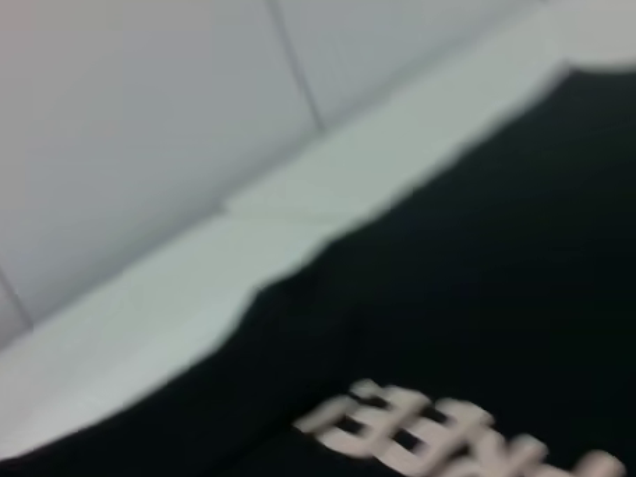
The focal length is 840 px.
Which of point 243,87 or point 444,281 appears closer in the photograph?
point 444,281

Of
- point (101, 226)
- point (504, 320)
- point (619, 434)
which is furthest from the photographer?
point (101, 226)

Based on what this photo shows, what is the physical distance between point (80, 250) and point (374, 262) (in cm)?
39.3

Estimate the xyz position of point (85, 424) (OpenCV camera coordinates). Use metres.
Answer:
(-0.158, 0.127, 0.570)

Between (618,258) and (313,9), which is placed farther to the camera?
(313,9)

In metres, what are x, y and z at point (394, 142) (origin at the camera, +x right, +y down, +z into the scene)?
(0.077, -0.097, 0.867)

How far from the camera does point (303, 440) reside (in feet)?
1.460

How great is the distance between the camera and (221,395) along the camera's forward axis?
0.521m

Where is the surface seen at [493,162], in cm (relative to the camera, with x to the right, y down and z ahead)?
(14.4, -6.3, 70.3)

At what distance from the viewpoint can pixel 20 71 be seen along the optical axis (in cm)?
82.7

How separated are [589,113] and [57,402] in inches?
19.11

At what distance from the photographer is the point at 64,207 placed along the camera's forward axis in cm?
86.7

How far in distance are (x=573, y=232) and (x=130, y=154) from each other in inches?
20.33

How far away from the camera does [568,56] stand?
2.944 ft

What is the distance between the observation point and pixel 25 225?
0.847 meters

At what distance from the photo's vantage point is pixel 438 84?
101.2 cm

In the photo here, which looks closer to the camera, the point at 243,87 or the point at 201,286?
the point at 201,286

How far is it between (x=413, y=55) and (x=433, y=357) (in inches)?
27.54

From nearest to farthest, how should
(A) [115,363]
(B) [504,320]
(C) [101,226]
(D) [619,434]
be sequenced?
(D) [619,434] → (B) [504,320] → (A) [115,363] → (C) [101,226]

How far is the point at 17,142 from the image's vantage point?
2.733 feet

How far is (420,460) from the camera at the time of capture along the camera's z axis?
15.41 inches

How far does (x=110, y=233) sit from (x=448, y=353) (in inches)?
20.69

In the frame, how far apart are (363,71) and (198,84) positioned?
22.7 centimetres
